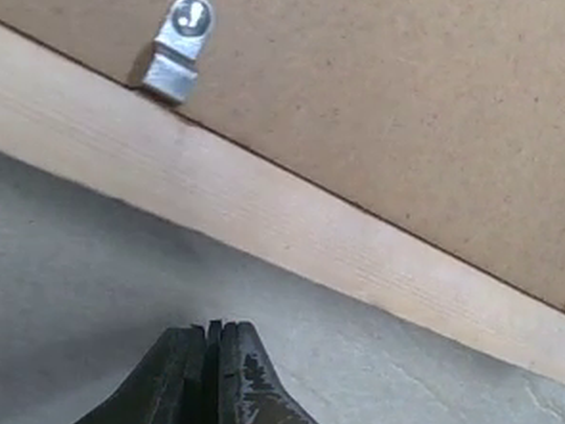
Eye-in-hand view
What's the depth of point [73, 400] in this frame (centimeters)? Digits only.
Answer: 14.4
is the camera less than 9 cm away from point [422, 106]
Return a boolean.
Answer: False
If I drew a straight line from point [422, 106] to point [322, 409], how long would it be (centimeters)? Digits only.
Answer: 6.9
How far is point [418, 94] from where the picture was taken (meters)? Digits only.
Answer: 0.150
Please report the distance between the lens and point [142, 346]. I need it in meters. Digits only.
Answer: 0.148
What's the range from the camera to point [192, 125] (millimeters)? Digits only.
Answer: 119
